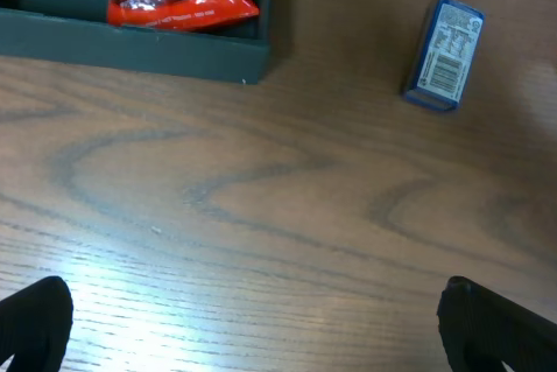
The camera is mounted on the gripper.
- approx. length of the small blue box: 81mm
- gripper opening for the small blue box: 39mm
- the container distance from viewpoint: 200mm
